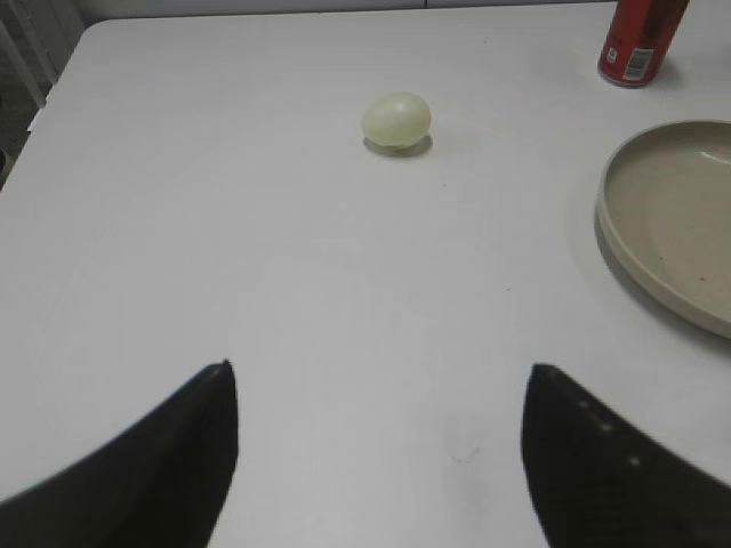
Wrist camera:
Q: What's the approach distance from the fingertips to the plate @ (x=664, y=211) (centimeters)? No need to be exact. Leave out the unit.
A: 31
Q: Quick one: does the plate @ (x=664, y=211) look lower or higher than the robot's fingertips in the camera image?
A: higher
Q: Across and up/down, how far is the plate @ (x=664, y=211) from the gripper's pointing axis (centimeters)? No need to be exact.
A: right by 22; down by 5
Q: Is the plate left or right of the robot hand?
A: right
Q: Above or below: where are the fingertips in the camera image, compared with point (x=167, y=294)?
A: below
